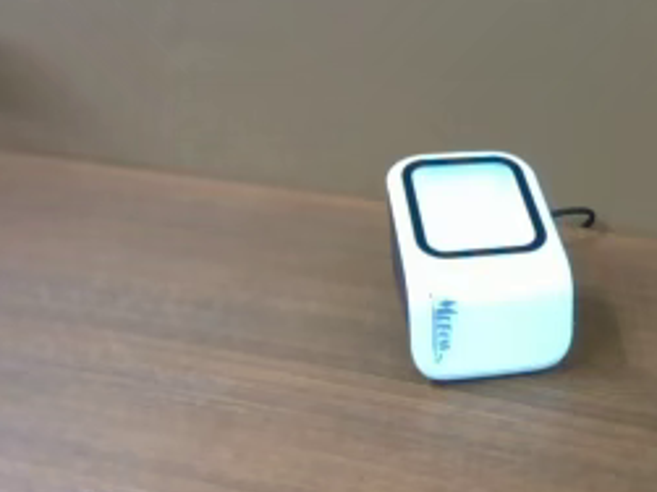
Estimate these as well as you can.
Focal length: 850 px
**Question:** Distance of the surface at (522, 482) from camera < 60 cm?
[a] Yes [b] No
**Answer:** [a] Yes

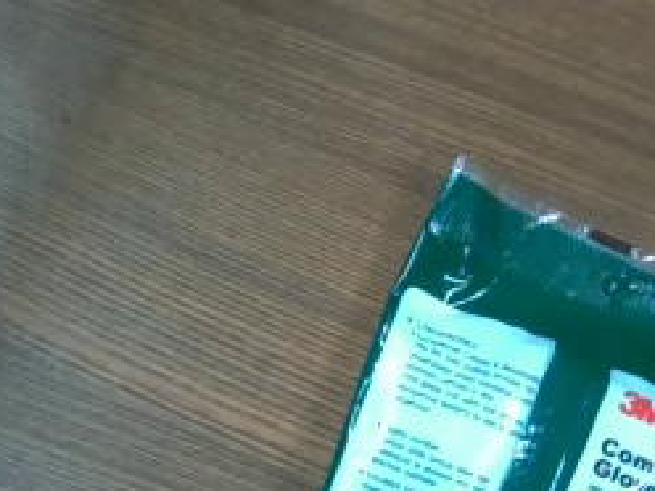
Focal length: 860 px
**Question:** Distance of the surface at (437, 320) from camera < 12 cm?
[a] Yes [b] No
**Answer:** [b] No

